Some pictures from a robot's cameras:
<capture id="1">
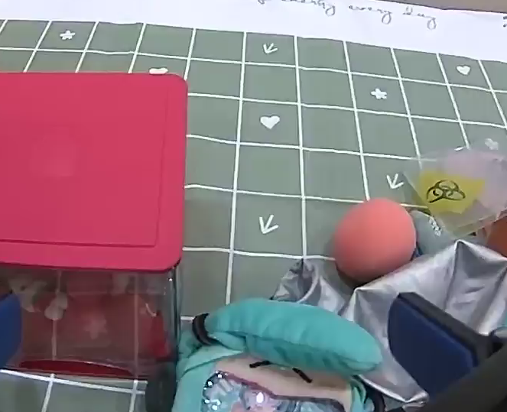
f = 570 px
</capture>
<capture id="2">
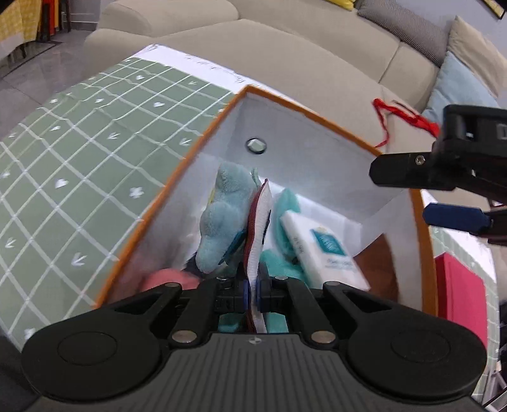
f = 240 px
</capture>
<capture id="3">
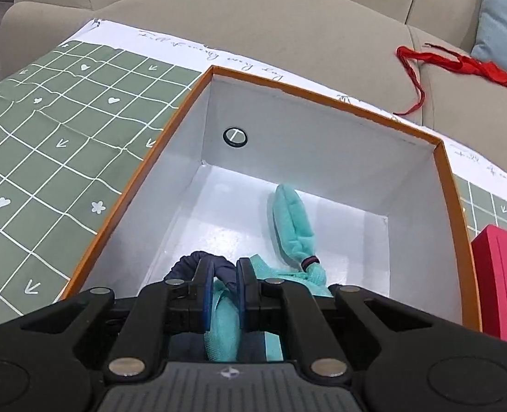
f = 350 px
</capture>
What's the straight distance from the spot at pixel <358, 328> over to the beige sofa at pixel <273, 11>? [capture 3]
I'd say 77.0 centimetres.
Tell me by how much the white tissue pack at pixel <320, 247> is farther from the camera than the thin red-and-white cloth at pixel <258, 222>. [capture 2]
Depth difference is 9.3 centimetres.
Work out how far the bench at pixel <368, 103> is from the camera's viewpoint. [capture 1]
I'd say 45.9 centimetres.
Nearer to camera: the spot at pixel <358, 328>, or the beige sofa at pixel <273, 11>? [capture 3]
The spot at pixel <358, 328> sits closer.
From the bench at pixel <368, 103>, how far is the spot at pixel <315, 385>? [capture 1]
About 26.1 centimetres apart.
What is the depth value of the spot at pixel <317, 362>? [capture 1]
Around 25.3 centimetres.
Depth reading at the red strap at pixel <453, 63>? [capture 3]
Approximately 65.0 centimetres.
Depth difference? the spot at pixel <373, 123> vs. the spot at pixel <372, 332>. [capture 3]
Something like 19.6 centimetres.
